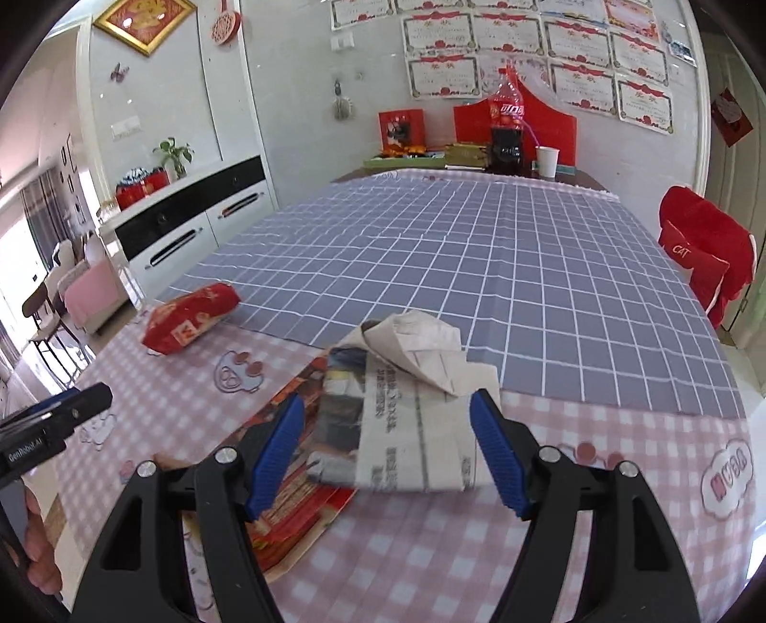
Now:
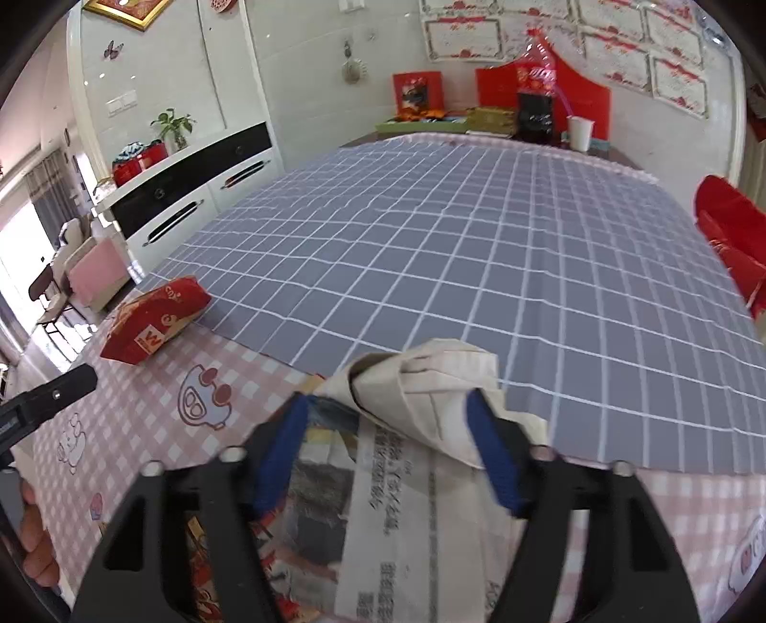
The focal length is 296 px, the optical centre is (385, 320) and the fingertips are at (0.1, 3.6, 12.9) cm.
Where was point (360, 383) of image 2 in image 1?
[369, 333]
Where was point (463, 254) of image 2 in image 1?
[437, 267]
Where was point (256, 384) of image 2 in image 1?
[283, 359]
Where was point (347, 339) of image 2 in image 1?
[351, 326]
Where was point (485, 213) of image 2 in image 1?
[456, 236]
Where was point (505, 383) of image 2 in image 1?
[466, 347]
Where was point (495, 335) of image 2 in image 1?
[459, 318]
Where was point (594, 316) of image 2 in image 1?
[538, 304]
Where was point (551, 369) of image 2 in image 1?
[502, 338]
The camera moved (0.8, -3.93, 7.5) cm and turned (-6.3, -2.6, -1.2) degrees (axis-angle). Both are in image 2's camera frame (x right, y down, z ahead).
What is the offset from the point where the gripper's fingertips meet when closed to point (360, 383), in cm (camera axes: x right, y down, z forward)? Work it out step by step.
In image 1: (369, 333)
Lens distortion: small
Without the rotation = (369, 333) rotated by (6.3, 2.6, 1.2) degrees = (383, 300)
Parallax in y = 300 - 383 = -83 px
Pixels from centre = 300 - 320 = -20 px
Depth = (focal length * move down - pixels from centre * move ahead) / parallax = (296 * (-3.93) - (-20) * 7.5) / (-83) = (-1163.28 - (-150)) / (-83) = -1013.28 / (-83) = 12.2 cm
Right of the camera = (x - centre x) * depth / focal length = (360 - 385) * 12.2 / 296 = -1.0 cm
Down from the camera = (y - centre y) * depth / focal length = (383 - 320) * 12.2 / 296 = 2.6 cm
From the fingertips = (right, down, depth) - fingertips = (-1.0, 2.6, 12.2) - (0.1, 3.6, 12.9) = (-1.1, -1.0, -0.7) cm
Is that point where the fingertips would close? maybe
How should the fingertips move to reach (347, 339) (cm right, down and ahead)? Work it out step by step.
In image 1: (351, 326)
Lens distortion: small
Without the rotation = (351, 326) rotated by (6.3, 2.6, 1.2) degrees = (365, 293)
Parallax in y = 293 - 339 = -46 px
Pixels from centre = 293 - 320 = -27 px
Depth = (focal length * move down - pixels from centre * move ahead) / parallax = (296 * (-3.93) - (-27) * 7.5) / (-46) = (-1163.28 - (-202.5)) / (-46) = -960.78 / (-46) = 20.9 cm
Right of the camera = (x - centre x) * depth / focal length = (347 - 385) * 20.9 / 296 = -2.7 cm
Down from the camera = (y - centre y) * depth / focal length = (339 - 320) * 20.9 / 296 = 1.3 cm
From the fingertips = (right, down, depth) - fingertips = (-2.7, 1.3, 20.9) - (0.1, 3.6, 12.9) = (-2.8, -2.3, 8.0) cm
Is that point where the fingertips would close? no
